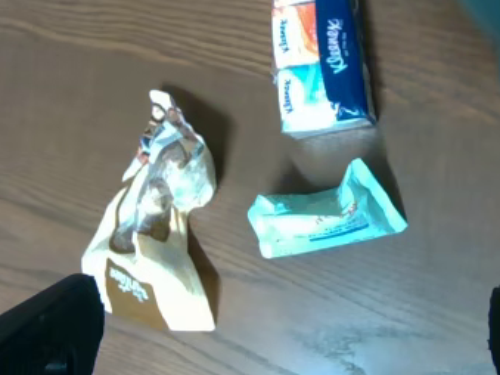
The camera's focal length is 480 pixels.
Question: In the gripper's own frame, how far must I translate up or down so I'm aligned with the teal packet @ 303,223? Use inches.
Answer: 6.3 inches down

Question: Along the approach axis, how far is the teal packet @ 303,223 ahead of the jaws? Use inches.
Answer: approx. 9.5 inches

